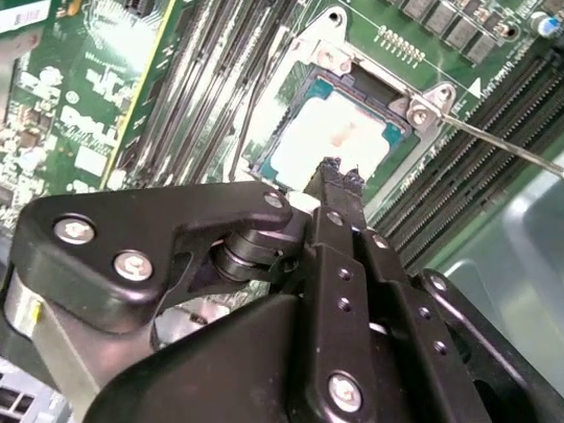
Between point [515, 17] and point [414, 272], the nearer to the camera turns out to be point [515, 17].
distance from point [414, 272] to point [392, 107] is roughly 9.6 cm
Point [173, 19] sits 14.3 cm from the camera.
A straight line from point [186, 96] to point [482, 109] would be 12.7 cm long.
